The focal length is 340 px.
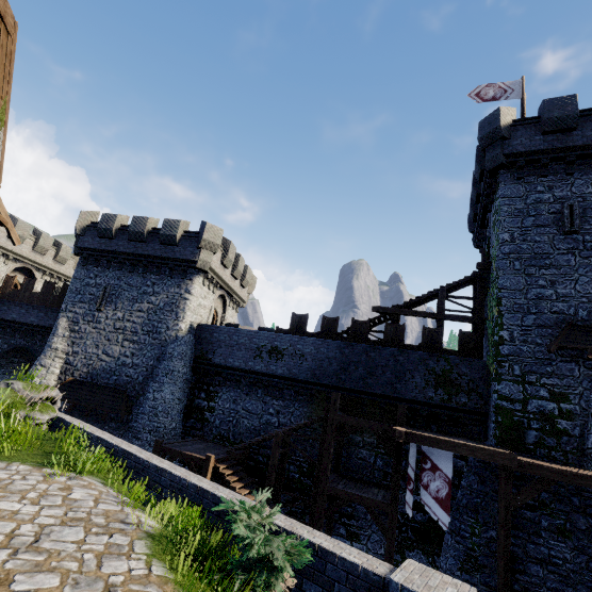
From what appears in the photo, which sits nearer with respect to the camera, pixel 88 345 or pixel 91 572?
pixel 91 572

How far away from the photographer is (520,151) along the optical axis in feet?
58.8

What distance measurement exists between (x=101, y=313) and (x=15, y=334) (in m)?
10.8

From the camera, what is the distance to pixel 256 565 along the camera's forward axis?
15.7 ft

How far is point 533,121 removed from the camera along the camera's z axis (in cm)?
1809

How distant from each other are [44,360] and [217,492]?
21.3m

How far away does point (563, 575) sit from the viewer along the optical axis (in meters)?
12.4

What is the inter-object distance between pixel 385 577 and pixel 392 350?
14.8 metres

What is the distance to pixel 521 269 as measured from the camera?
16.7 meters

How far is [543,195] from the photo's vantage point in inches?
684

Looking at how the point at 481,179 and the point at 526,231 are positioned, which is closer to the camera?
the point at 526,231

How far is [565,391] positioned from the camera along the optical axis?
1473 centimetres

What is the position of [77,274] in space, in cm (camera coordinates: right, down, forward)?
(-1616, -161, 2420)

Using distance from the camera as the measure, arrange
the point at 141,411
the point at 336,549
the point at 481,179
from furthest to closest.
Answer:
the point at 481,179, the point at 141,411, the point at 336,549

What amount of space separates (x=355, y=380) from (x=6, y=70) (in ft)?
60.8

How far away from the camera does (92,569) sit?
12.4 feet

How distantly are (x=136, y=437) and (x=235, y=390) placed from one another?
6310mm

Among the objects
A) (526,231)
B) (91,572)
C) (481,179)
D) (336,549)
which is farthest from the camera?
(481,179)

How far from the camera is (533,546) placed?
1298cm

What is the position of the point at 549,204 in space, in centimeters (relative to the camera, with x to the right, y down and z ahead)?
(1222, -442, 1714)

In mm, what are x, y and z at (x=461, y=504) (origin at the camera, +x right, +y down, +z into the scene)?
(6620, 8396, 14218)

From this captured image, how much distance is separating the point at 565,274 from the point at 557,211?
3217mm

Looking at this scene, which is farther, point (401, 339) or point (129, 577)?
point (401, 339)
